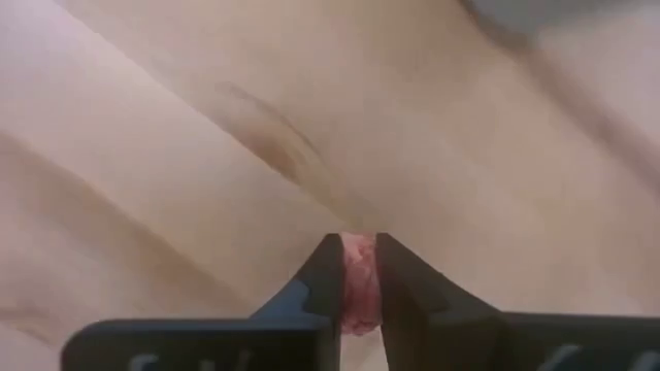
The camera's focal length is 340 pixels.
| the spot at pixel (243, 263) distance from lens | 122 mm. |
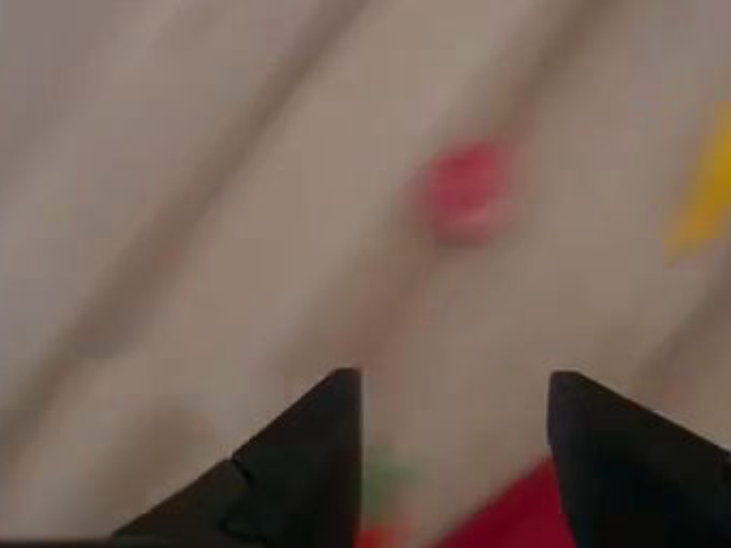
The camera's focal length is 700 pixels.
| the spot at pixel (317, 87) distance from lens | 229 mm. |
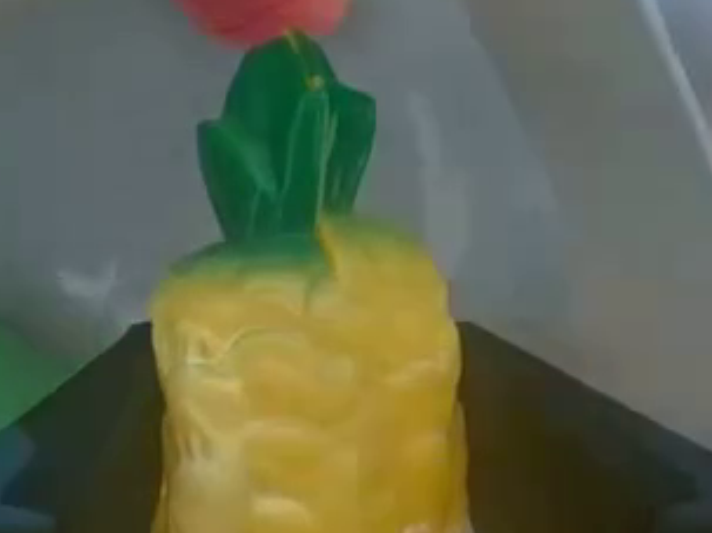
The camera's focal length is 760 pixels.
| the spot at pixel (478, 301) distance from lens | 175 mm. |
